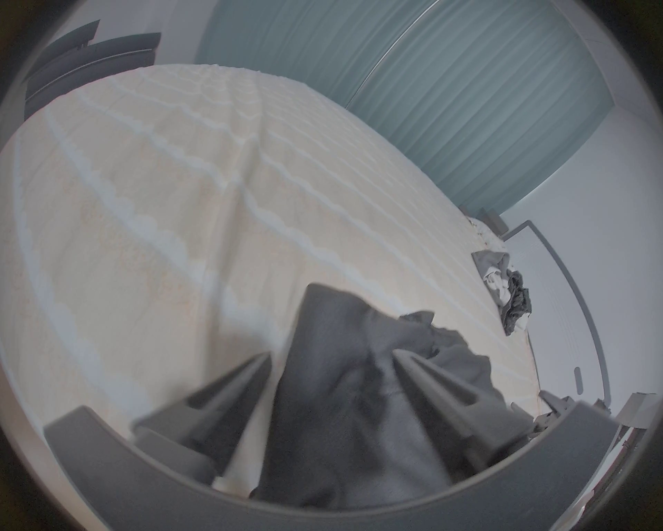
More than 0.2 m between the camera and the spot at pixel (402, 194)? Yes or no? Yes
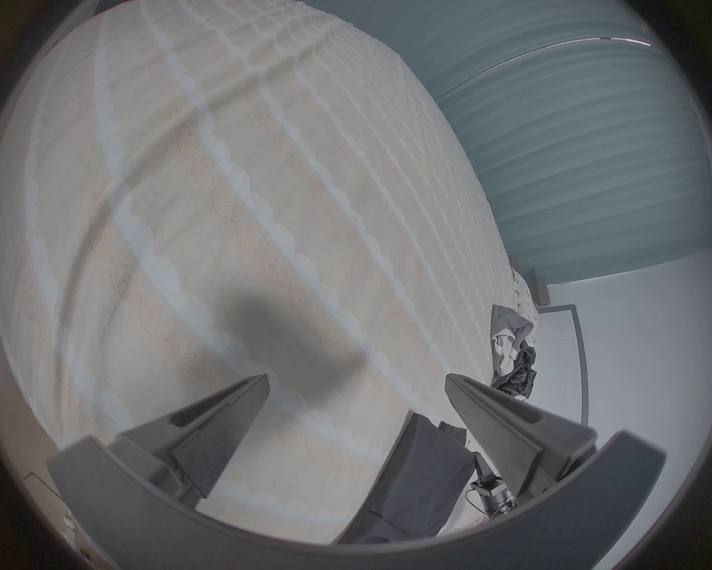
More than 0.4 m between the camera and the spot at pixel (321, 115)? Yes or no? No
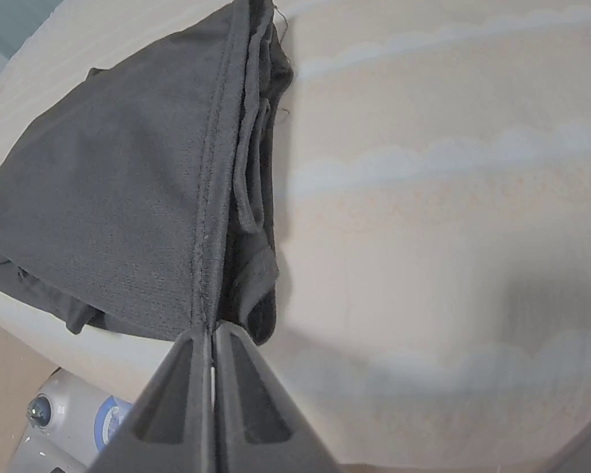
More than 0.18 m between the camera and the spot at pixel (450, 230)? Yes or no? No
